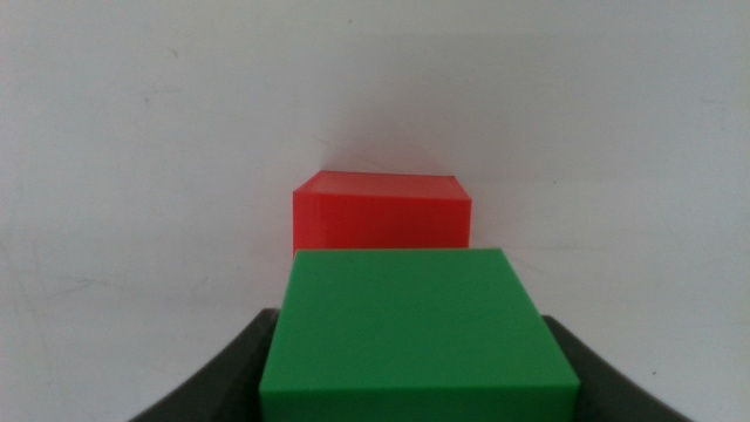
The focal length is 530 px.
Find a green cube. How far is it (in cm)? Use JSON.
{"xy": [415, 341], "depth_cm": 9.3}
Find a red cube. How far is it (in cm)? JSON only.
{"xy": [360, 210], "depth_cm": 15.1}
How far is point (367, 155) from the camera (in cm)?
19.3
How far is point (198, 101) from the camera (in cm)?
19.1
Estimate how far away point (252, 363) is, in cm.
9.1
